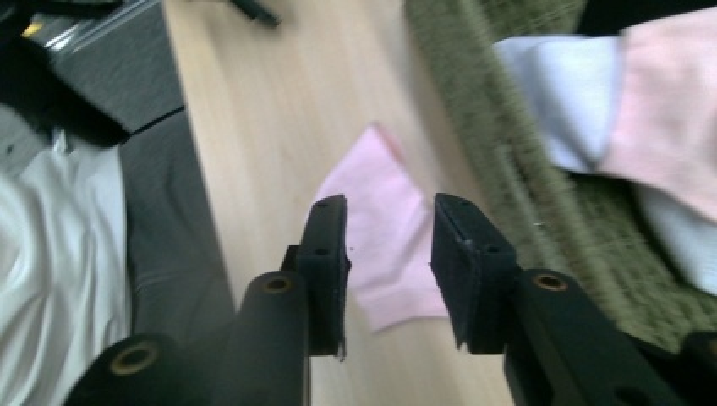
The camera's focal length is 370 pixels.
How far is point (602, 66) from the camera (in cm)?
20.7
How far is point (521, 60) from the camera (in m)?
0.217
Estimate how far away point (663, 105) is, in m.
0.193
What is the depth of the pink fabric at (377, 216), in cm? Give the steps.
Actual size ≈ 12.6 cm
Opposite edges: (353, 148), (414, 317)
Size in pixels = √((414 - 353)² + (317 - 148)²) = 180 px
Depth = focal length · actual size / size in pixels = 370 · 12.6 / 180 = 25.9 cm
